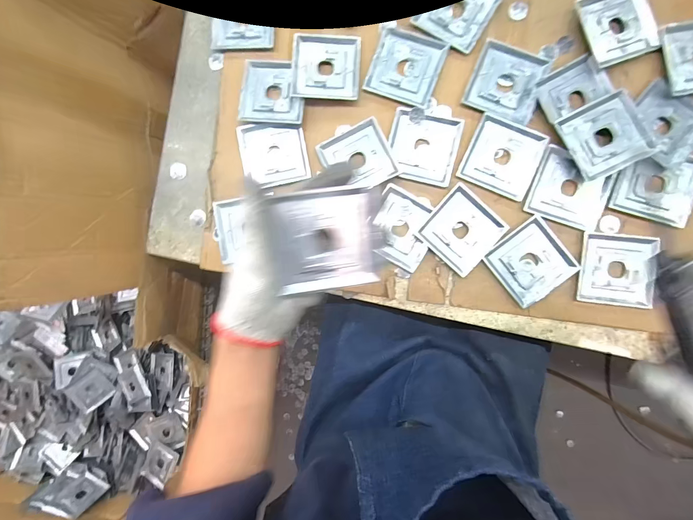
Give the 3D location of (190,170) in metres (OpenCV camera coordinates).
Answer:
(-0.232, -0.132, 0.469)

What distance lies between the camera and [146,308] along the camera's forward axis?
49.7 cm

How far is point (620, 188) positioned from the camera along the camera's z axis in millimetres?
414

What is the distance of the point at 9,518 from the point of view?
0.761 metres

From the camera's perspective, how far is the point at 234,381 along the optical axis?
0.302m

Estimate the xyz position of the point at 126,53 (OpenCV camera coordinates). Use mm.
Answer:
(-388, -364, 557)

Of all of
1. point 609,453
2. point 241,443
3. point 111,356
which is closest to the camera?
point 241,443

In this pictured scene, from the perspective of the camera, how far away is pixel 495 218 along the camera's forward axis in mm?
419

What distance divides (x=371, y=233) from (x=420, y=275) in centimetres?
17.6

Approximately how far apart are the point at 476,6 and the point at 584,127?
0.708 feet

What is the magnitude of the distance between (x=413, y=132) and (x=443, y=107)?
2.02 inches

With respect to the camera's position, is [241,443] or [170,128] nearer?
[241,443]

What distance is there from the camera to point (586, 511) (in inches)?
39.48

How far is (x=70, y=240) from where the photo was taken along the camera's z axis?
451 mm

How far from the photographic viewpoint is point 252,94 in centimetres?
44.7

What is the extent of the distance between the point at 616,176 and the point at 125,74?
76.1 cm

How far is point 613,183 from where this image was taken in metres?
0.413

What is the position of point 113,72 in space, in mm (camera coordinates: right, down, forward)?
(-378, -305, 514)

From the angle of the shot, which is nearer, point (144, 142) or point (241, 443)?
point (241, 443)

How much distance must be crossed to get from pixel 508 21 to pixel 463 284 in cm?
35.8

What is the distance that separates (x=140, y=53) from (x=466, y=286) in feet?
2.254

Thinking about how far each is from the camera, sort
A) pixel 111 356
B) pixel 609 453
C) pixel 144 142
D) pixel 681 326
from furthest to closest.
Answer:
pixel 609 453 → pixel 111 356 → pixel 144 142 → pixel 681 326

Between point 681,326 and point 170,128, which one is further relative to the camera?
point 170,128
